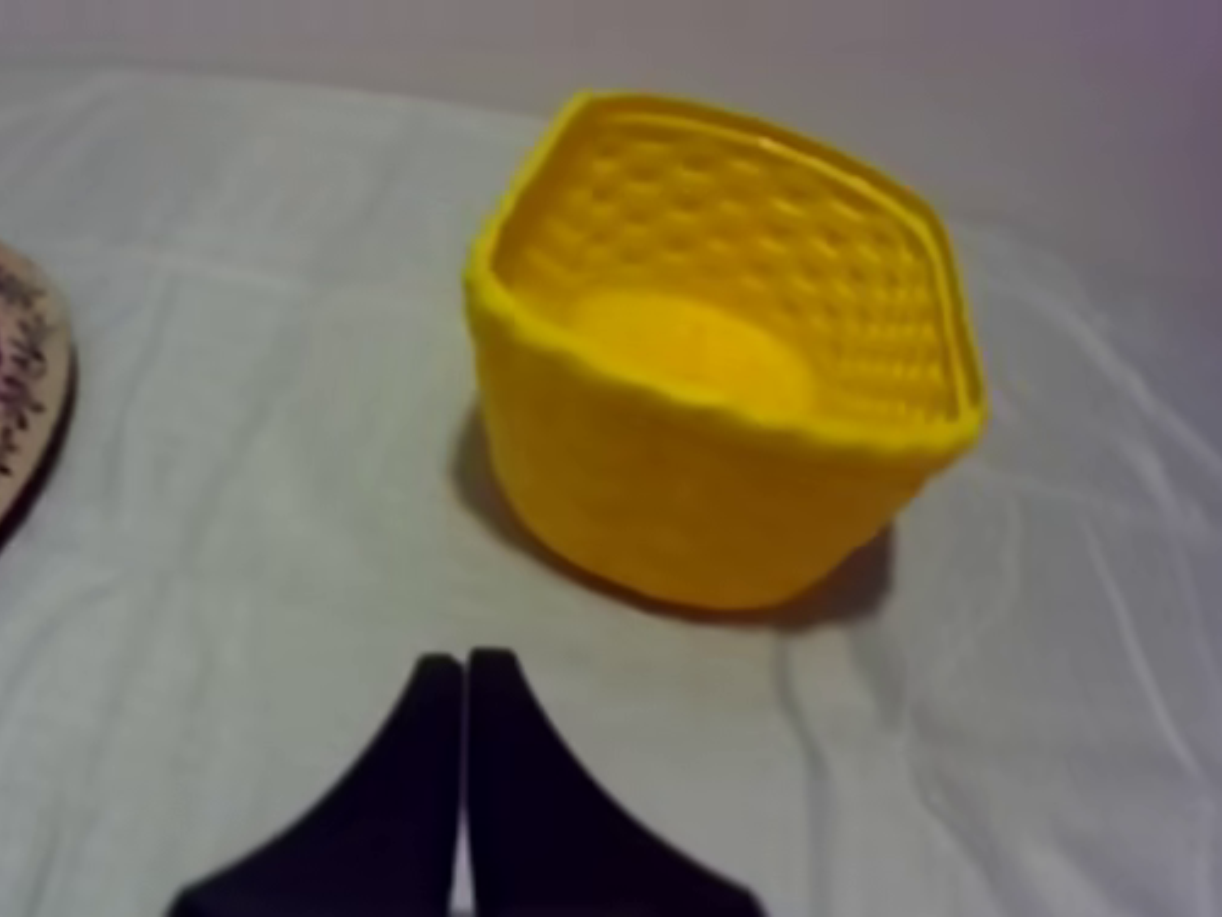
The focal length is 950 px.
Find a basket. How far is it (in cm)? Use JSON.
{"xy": [820, 342], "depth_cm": 44.1}
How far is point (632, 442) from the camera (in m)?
0.279
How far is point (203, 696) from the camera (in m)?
0.291
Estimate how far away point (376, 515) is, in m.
0.354
